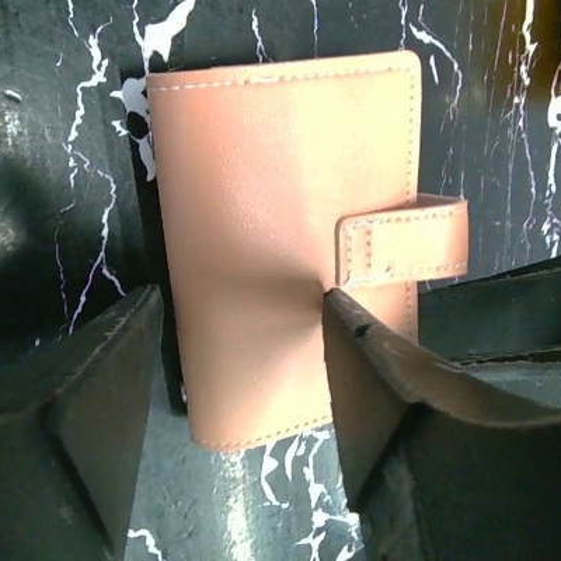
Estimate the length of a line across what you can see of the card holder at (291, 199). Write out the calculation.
True span ≈ 8.6 cm
Edge pixels: (168, 265), (466, 228)
Span in pixels = √((466 − 168)² + (265 − 228)²) = 300 px
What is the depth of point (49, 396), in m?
0.075
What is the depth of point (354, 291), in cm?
15.5
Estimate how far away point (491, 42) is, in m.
0.222
